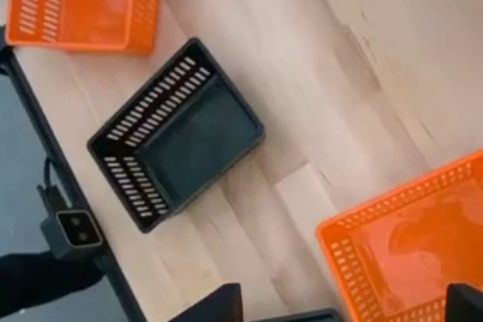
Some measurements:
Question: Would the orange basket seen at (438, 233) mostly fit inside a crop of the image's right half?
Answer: yes

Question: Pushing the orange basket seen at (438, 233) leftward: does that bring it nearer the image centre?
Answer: yes

